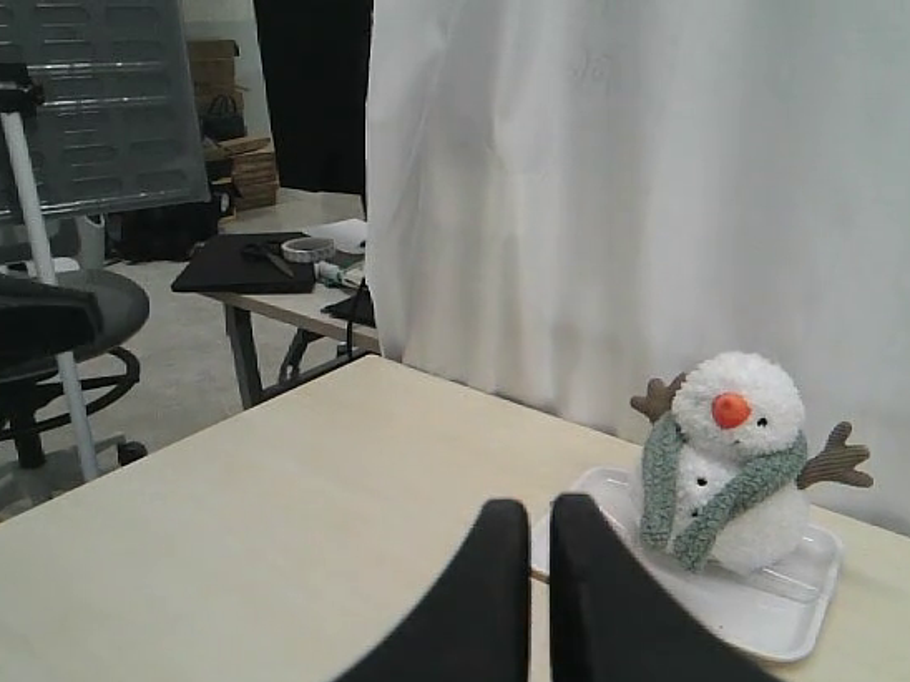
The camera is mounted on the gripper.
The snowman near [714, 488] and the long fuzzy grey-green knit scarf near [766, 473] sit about 1.8 inches from each other.
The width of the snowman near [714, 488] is 5.4 inches.
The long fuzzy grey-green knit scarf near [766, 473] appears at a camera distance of 26.7 inches.
